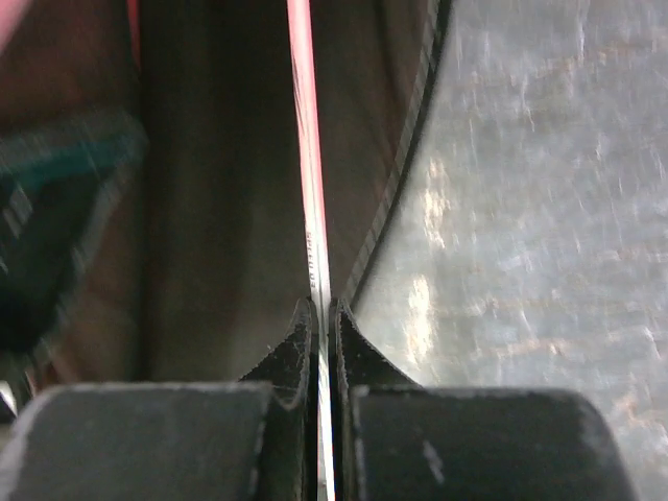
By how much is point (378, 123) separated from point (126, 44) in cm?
16.6

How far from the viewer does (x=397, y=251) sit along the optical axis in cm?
28.8

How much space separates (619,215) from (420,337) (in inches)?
6.17

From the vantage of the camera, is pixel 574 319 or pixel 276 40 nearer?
pixel 276 40

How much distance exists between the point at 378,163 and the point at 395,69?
0.058 m

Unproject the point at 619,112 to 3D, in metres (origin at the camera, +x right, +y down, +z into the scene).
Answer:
(0.175, -0.085, 0.245)

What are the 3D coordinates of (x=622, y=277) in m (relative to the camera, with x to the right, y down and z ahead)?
(0.200, 0.018, 0.277)

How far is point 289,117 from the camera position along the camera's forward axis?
0.264 meters

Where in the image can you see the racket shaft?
(305, 157)

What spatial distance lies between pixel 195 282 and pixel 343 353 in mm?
230

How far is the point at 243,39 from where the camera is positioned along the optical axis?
0.251 m

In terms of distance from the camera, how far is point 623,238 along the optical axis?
10.58 inches

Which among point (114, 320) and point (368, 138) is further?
point (114, 320)

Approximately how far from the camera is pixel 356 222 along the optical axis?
0.933ft

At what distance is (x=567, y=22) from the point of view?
0.233 m

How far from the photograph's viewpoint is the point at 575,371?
303mm

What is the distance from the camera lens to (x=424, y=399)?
0.034 m

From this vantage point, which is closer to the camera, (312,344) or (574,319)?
(312,344)
